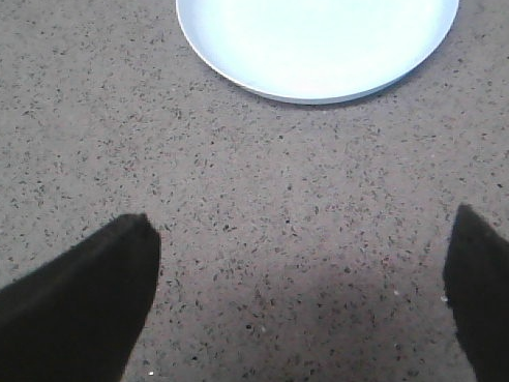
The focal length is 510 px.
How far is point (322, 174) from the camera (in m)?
0.285
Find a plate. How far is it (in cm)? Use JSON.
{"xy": [312, 7], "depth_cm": 34.6}
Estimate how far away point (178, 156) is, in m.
0.296
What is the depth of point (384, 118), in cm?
30.1
